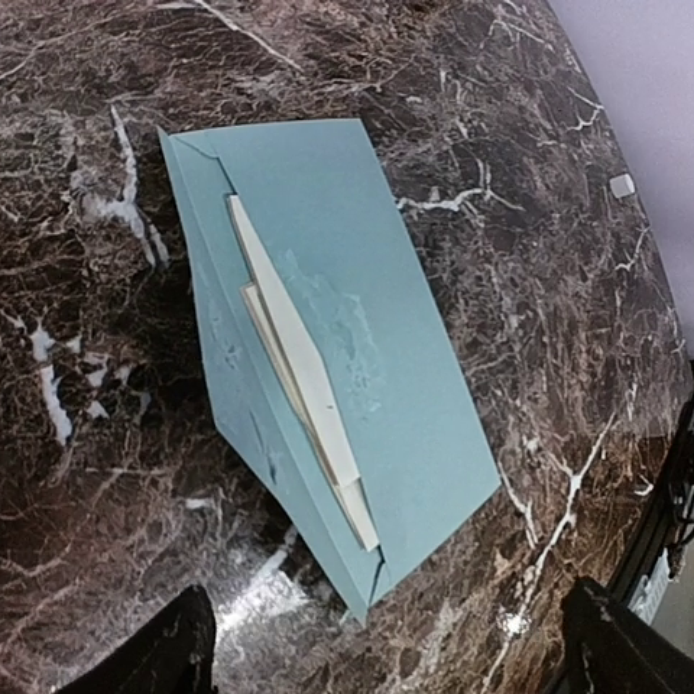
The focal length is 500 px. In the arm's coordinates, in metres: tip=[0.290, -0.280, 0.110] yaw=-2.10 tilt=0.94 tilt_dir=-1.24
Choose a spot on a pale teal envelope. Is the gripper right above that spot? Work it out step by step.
Pale teal envelope: at (310, 184)
Where the gripper would land: (209, 548)
Error right in the picture ≈ 0.035 m
Error up in the picture ≈ 0.157 m
Picture right, in the arm's axes = (cos(yaw), sin(yaw)) = (cos(-2.10), sin(-2.10)) = (-0.505, -0.863)
Picture up, in the arm's axes = (-sin(yaw), cos(yaw)) = (0.863, -0.505)
Move = error right × picture right + error up × picture up = 0.035 × (-0.505, -0.863) + 0.157 × (0.863, -0.505) = (0.118, -0.109) m
New position = tip + move = (0.290, -0.280) + (0.118, -0.109) = (0.408, -0.389) m
Distance to move = √(0.118² + (-0.109)²) = 0.161 m
Lined up (within 0.02 m)? 0.161 ≥ 0.02, so no
